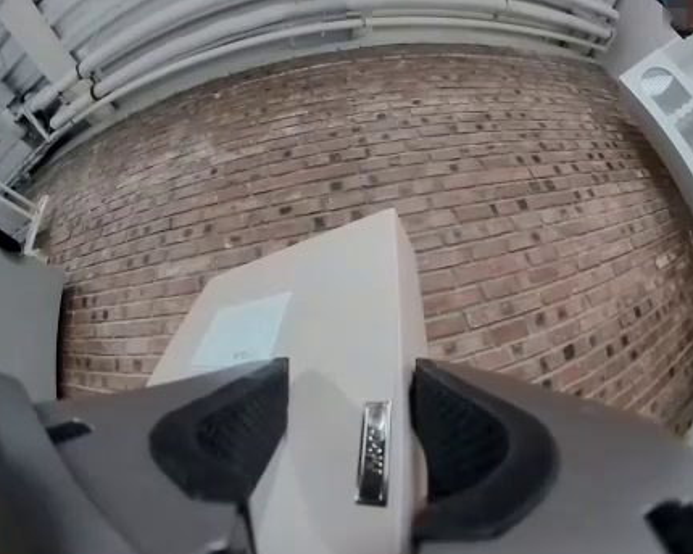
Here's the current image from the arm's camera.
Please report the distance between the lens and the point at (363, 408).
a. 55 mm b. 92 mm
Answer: b
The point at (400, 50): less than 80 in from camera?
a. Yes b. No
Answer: a
